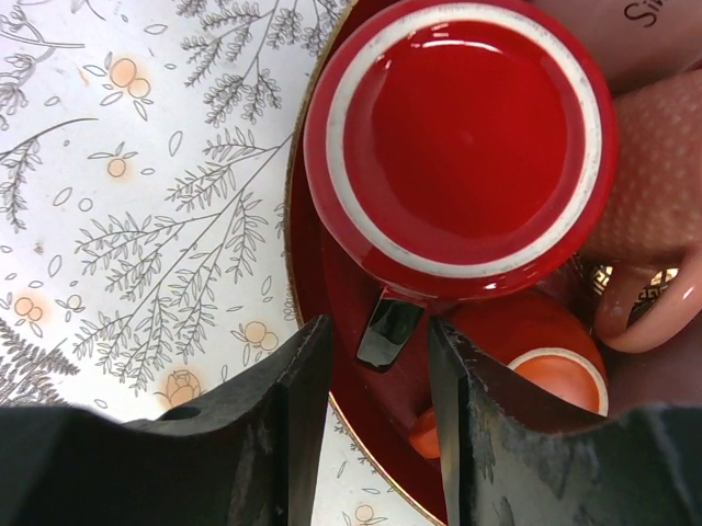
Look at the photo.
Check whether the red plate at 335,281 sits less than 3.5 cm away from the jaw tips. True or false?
False
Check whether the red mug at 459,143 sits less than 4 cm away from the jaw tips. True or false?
False
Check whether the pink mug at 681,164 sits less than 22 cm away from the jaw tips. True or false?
True
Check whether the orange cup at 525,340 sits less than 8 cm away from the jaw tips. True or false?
True
